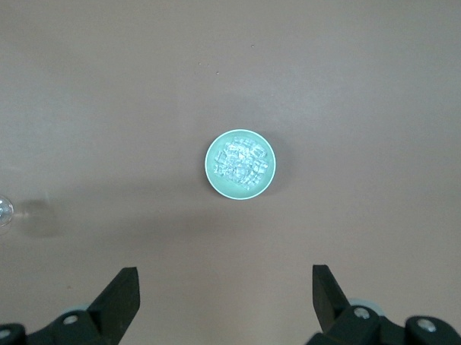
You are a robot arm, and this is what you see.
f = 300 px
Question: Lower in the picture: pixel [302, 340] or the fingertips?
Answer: pixel [302, 340]

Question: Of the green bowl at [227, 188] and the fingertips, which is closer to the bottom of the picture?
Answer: the fingertips

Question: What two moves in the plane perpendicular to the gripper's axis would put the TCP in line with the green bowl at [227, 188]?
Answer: left by 21 millimetres, down by 39 millimetres

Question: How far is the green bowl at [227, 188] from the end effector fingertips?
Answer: approximately 424 millimetres

